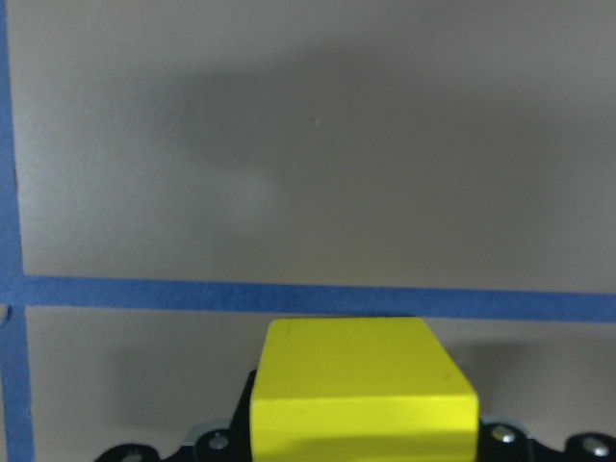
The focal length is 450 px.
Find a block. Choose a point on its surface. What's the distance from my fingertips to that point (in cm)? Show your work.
Where the fingertips would meet: pixel (345, 392), depth ≈ 16.0 cm
Block: pixel (349, 389), depth ≈ 10.3 cm
Ahead = object depth - fingertip depth = 10.3 - 16.0 = -5.7 cm
Right of the fingertips ≈ -0.3 cm
Down from the fingertips ≈ -2.1 cm
Straight-line distance = sqrt(ahead^2 + right^2 + down^2) = sqrt((-5.7)^2 + (-0.3)^2 + (-2.1)^2) = 6.1 cm
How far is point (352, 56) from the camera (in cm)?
13.5
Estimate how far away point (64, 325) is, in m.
0.148
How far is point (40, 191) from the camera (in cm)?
14.1
